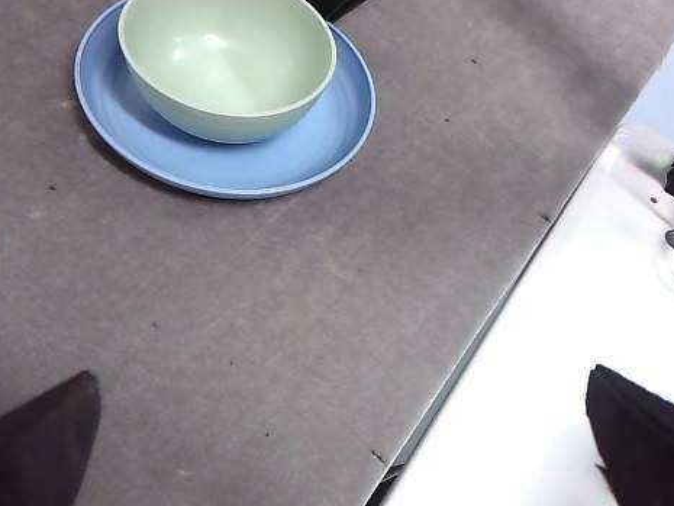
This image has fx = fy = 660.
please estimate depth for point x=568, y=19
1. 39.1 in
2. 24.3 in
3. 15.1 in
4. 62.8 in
2
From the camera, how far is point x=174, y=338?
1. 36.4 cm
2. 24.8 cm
1
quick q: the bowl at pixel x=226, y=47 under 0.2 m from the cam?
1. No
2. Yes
1
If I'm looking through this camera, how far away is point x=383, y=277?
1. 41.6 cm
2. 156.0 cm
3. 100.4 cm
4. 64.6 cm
1
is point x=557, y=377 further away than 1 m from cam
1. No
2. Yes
1
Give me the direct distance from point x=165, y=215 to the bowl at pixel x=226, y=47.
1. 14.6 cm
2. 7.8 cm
1
